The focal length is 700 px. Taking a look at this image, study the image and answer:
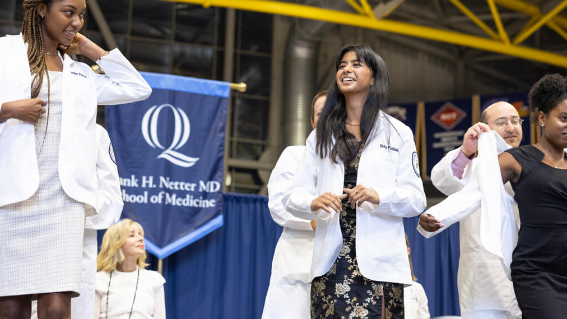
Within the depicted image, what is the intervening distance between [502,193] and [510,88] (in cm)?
1068

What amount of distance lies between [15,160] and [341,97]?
1.15m

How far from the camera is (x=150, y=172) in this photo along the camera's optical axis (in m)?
5.31

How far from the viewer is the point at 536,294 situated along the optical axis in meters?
2.38

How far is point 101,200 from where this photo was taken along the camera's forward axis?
2.41 m

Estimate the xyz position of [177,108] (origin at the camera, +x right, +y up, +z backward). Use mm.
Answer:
(-828, 400, -5488)

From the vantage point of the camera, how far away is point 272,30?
1148cm

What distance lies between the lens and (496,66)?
41.1 ft

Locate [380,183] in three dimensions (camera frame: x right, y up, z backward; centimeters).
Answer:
(32, -8, -233)

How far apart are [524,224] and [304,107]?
8441 mm

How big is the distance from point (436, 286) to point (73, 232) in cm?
518

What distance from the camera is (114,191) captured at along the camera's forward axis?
2.54 metres

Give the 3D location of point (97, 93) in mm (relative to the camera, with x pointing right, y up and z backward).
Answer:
(-639, 227, -2415)

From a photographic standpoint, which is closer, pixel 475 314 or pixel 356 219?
pixel 356 219

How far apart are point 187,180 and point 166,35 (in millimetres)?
6389

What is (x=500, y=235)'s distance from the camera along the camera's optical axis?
2520mm

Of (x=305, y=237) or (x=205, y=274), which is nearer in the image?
(x=305, y=237)

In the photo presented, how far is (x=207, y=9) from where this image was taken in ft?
37.7

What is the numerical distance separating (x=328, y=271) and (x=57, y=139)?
0.94m

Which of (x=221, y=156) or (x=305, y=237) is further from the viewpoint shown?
(x=221, y=156)

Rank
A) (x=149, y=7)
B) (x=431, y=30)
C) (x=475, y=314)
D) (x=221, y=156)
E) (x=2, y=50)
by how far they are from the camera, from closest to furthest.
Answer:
(x=2, y=50) < (x=475, y=314) < (x=221, y=156) < (x=431, y=30) < (x=149, y=7)

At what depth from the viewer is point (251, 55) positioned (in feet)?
37.4

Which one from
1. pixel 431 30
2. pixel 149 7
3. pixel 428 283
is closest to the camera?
pixel 428 283
